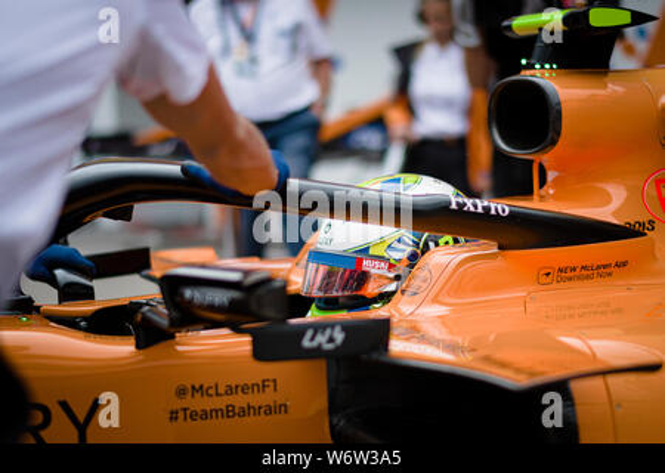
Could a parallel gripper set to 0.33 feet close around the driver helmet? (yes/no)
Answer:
no
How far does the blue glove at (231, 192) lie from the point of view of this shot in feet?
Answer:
6 feet
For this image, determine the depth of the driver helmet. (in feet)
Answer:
8 feet
